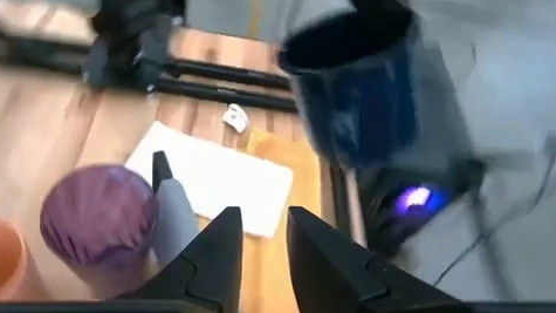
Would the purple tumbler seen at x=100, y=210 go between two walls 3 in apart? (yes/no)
No.
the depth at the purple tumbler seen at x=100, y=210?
12.1 in.
